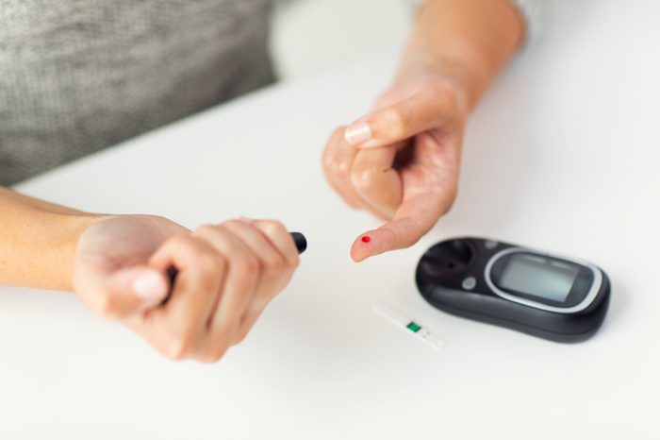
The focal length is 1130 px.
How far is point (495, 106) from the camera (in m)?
0.695
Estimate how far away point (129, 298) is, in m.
0.444
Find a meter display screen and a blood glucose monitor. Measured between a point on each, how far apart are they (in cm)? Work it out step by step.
Meter display screen: at (538, 277), depth ≈ 54.4 cm
Blood glucose monitor: at (516, 288), depth ≈ 53.9 cm
Gap across the image ≈ 1.3 cm
Depth gap = 54.4 - 53.9 = 0.5 cm
Distance = √(gap across the image² + depth gap²) = √(1.3² + 0.5²) = 1.4 cm
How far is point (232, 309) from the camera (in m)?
0.460
